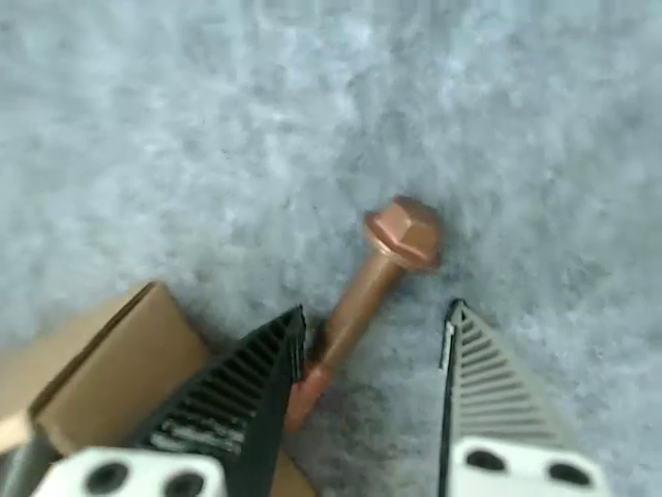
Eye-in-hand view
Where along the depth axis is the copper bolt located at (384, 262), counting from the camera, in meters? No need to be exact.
0.11 meters.
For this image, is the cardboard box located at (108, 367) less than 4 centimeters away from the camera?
No.
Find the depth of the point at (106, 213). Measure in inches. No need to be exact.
5 inches.
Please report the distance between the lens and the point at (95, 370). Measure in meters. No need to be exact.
0.09 meters.
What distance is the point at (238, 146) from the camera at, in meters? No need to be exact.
0.11 meters.
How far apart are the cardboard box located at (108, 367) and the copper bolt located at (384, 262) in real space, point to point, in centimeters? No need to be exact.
6 centimeters.
